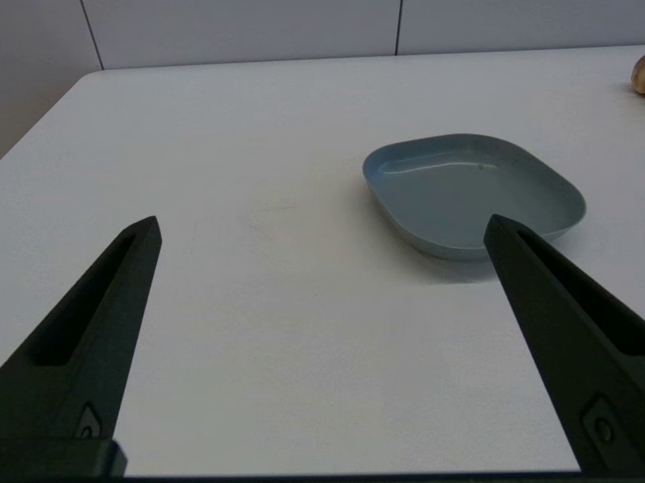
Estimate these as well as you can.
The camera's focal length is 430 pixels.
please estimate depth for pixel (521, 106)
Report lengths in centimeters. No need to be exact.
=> About 47 centimeters
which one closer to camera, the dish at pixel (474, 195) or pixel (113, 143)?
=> The dish at pixel (474, 195)
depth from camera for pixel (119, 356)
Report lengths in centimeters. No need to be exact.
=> About 8 centimeters
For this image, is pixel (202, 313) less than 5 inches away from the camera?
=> No
